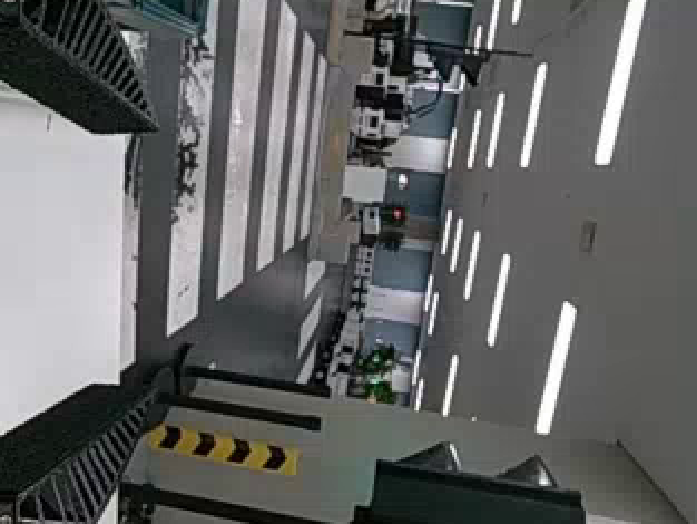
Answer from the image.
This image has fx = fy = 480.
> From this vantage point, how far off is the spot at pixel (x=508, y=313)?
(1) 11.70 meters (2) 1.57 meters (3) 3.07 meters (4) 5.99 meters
4
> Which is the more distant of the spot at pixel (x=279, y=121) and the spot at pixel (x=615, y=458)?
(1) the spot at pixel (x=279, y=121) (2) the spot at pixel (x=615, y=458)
1
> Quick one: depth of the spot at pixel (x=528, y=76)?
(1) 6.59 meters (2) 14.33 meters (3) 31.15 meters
1
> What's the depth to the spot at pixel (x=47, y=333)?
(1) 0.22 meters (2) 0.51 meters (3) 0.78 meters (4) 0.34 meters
2
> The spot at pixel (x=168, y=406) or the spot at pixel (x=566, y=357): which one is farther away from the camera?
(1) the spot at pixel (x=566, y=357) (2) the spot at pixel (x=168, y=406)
1
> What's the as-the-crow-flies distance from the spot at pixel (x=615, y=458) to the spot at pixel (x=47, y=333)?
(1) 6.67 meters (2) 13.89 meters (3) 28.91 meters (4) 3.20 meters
4
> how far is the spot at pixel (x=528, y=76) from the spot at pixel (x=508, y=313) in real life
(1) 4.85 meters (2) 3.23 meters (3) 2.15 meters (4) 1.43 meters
2
